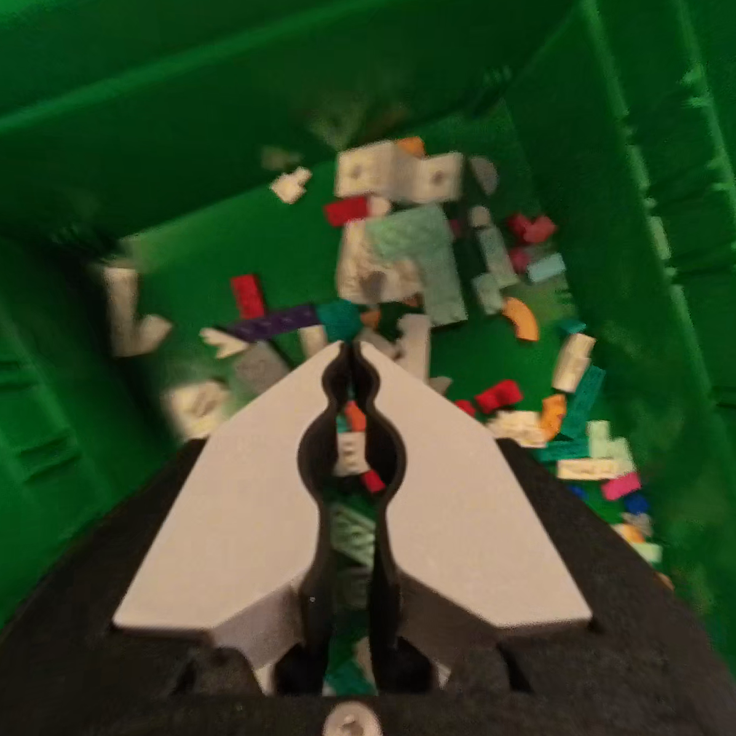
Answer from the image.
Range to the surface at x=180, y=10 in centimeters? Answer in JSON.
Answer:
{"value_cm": 10.3}
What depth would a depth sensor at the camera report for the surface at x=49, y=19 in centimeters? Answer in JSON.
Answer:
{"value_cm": 9.2}
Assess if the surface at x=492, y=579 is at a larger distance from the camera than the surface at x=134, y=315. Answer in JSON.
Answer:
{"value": false}
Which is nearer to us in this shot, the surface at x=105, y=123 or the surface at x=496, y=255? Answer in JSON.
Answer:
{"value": "surface at x=105, y=123"}
